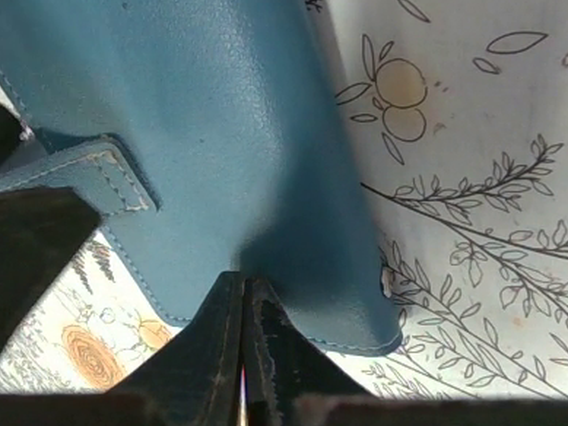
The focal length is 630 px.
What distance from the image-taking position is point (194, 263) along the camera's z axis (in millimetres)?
154

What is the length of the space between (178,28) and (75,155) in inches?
1.79

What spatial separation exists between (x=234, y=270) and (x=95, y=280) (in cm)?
9.4

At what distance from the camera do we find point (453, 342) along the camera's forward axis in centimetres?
14.2

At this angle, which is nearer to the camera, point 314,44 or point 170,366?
point 170,366

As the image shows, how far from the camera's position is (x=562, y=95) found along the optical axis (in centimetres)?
10.3

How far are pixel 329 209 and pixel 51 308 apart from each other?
0.173 metres

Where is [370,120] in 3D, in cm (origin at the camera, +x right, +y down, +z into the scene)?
(1.7, -1.8, 12.6)

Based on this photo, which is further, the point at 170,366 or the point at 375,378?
the point at 375,378

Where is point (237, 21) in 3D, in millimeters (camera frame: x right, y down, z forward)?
(-8, -33, 108)

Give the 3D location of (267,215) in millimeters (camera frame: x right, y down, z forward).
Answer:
(-4, 0, 132)

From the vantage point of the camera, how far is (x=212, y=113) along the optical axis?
121 mm

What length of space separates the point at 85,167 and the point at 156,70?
0.035m

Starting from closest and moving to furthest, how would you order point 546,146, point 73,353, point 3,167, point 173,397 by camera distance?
point 173,397 → point 546,146 → point 3,167 → point 73,353

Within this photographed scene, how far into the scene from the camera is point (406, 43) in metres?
0.113

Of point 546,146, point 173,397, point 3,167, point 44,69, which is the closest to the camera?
point 173,397

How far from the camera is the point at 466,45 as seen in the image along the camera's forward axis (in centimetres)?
10.8

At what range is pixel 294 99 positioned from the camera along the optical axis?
116 millimetres

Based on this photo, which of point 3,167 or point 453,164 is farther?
point 3,167

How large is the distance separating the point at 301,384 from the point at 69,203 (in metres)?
0.067

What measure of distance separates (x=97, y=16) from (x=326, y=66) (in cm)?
4.5

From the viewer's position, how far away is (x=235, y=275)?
0.139 metres

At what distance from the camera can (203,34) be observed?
0.112 meters
